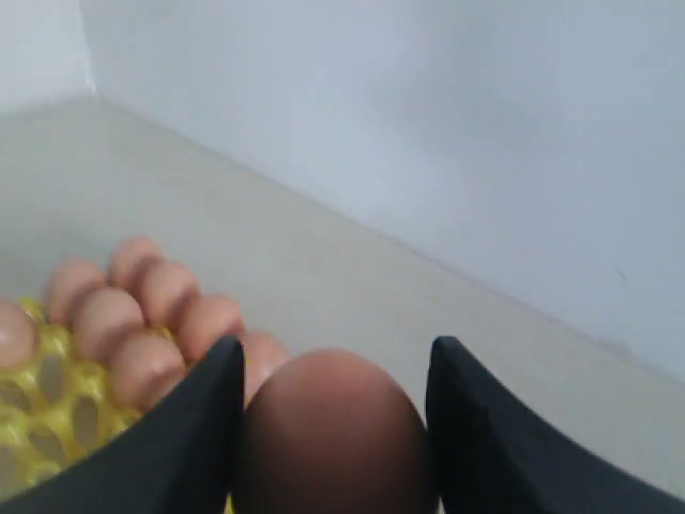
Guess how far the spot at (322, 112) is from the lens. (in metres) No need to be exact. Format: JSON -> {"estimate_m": 0.58}
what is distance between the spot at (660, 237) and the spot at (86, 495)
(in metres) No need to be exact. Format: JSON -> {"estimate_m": 0.45}
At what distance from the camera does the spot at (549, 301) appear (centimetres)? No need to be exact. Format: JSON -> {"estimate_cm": 49}
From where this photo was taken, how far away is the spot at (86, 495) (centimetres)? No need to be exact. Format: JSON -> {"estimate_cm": 6}
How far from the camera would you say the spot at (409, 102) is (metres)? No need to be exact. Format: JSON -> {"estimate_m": 0.50}
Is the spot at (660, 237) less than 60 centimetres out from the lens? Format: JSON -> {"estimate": true}
